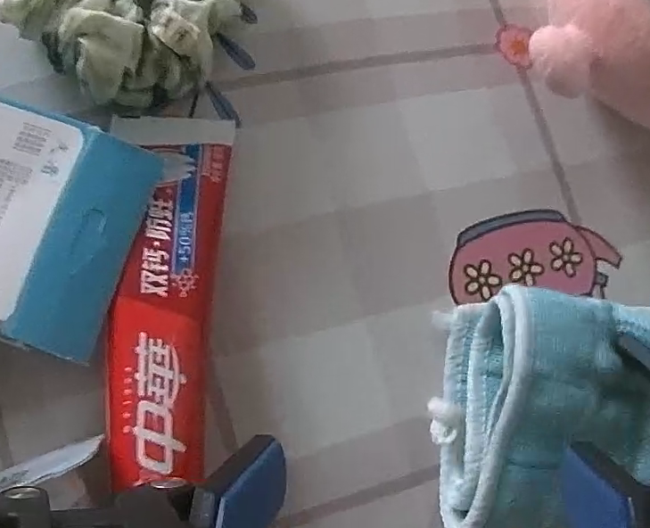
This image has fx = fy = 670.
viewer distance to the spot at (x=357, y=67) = 23.4 centimeters
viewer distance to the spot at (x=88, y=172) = 18.7 centimeters
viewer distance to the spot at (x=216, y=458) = 19.8 centimeters
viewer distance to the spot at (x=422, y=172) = 22.9 centimeters
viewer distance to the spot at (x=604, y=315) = 17.0 centimeters
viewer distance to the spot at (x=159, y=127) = 21.2 centimeters
